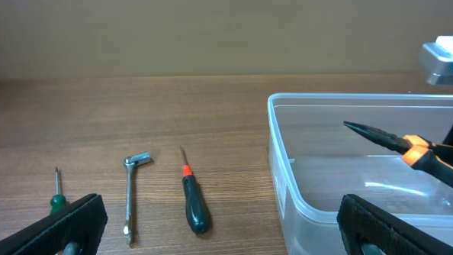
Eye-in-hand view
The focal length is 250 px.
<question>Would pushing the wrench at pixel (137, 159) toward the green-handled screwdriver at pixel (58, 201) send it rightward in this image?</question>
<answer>no</answer>
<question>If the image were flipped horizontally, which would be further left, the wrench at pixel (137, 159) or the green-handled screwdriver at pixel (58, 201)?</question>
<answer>the wrench</answer>
